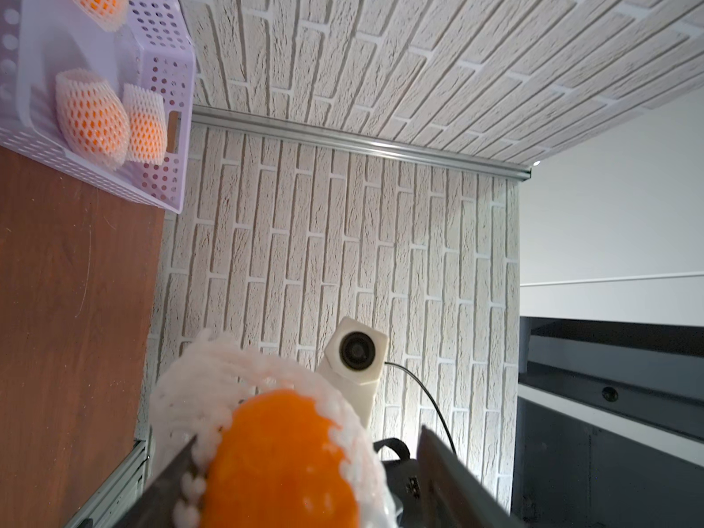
Operator: Homework: in the wrist camera image, how far above or below the gripper axis is the smooth lilac plastic basket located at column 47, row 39 in cm?
Robot: 14.8 up
Operator: Does the smooth lilac plastic basket lie left or right of the jaws?
Robot: left
Operator: Say the depth of the smooth lilac plastic basket. Give it in cm. Digits only.
Robot: 29.7
